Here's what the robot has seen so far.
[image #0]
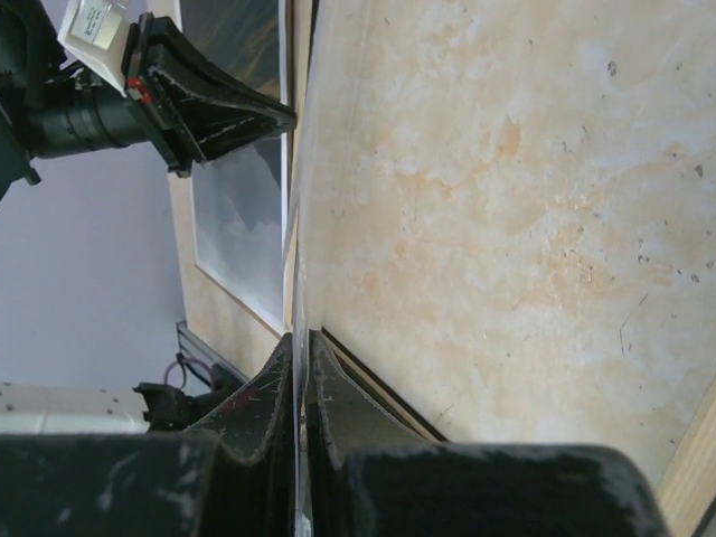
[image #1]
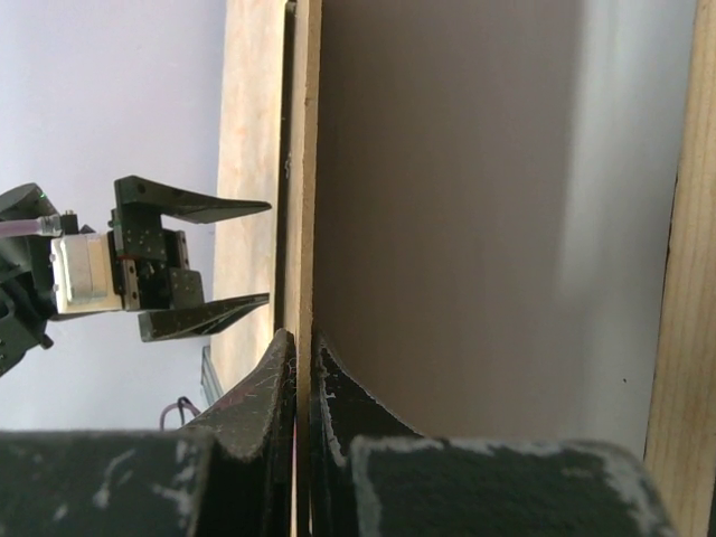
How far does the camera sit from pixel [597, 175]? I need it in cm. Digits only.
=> 15.1
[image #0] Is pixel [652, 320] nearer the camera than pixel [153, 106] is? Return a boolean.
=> true
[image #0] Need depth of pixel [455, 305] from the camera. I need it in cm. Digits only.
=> 31.2
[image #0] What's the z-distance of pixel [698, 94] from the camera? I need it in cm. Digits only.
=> 19.4
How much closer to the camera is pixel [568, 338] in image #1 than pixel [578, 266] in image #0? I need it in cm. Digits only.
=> 8.3
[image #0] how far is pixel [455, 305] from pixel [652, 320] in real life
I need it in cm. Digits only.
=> 11.4
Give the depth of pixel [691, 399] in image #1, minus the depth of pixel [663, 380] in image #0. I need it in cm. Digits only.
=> -9.7
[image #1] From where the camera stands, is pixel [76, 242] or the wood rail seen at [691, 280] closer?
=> wood rail seen at [691, 280]
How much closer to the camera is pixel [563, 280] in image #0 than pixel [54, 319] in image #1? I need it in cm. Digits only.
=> 14.8
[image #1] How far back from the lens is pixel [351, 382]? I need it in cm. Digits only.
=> 10.1
